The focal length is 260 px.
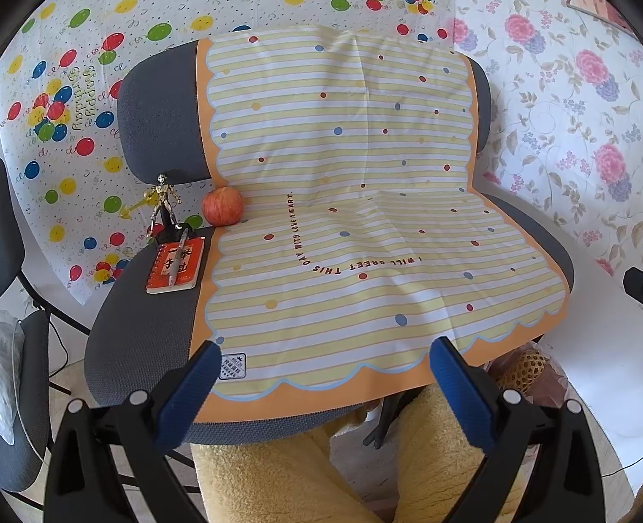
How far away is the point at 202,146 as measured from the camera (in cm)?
38.5

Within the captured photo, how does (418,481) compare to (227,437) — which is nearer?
(227,437)

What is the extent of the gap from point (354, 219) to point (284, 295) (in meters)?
0.197

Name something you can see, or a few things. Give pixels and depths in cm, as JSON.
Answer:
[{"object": "small figurine", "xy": [163, 202], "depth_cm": 38.0}, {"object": "grey office chair", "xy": [148, 325], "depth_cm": 26.3}, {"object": "apple", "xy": [223, 206], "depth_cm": 40.8}, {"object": "striped dotted cloth", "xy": [359, 222], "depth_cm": 42.2}, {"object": "spiral notebook", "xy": [187, 271], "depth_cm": 32.6}]

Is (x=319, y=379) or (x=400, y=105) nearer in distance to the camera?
(x=319, y=379)

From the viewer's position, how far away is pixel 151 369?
0.720 ft

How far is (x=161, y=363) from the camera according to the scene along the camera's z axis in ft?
0.748

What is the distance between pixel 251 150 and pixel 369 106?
0.224 m

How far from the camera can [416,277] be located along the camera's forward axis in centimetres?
30.5

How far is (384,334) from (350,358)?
44 mm

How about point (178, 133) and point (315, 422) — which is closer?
point (315, 422)

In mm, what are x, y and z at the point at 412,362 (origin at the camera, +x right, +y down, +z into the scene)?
(91, 101, 237)

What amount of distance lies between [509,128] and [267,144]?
74.5 cm

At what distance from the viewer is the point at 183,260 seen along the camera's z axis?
13.56 inches

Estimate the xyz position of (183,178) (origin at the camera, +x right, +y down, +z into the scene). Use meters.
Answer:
(-0.250, -0.153, 0.409)

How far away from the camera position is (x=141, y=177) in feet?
1.245

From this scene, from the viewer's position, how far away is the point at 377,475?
1.717 feet

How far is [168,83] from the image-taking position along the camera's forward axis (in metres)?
0.314
